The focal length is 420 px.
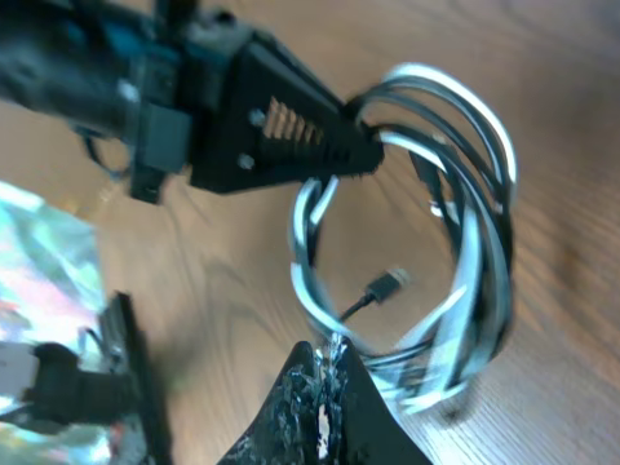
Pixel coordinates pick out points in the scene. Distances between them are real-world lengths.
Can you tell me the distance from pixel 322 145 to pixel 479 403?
228 mm

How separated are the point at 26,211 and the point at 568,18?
3.403ft

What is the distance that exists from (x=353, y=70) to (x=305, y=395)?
53.5 centimetres

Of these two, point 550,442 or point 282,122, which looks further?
point 550,442

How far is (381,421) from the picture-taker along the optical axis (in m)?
0.062

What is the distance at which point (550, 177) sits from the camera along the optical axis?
329 millimetres

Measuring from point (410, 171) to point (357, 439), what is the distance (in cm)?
38.7

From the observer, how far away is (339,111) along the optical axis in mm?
191

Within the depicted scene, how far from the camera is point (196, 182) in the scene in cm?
18.8

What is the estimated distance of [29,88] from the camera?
0.549 ft

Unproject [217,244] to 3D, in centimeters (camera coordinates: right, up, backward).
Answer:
(-13.1, -1.7, -59.6)

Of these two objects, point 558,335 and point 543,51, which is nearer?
point 558,335

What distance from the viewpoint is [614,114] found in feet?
1.034

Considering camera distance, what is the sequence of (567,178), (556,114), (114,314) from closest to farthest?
(567,178), (556,114), (114,314)

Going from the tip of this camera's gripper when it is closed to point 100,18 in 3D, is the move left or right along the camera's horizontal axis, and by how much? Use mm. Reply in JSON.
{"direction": "left", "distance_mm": 85}

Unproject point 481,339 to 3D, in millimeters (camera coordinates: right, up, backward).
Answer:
(70, -44, -171)

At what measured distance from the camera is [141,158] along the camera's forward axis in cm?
16.0

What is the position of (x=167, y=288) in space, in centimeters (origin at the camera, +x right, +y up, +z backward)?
(-21.8, -8.6, -64.1)

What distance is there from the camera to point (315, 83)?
192 millimetres

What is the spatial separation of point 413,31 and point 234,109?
1.352 feet

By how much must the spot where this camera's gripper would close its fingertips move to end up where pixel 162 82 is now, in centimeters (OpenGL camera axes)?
(-5.3, 8.8, -5.3)

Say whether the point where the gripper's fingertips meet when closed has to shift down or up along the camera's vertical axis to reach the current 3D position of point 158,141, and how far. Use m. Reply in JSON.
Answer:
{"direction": "up", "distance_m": 0.069}

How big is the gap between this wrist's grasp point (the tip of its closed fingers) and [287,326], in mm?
363

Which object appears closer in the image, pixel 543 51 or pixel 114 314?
pixel 543 51

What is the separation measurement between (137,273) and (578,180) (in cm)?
65.6

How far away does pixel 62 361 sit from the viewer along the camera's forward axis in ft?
1.587

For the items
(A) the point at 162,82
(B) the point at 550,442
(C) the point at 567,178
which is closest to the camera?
(A) the point at 162,82
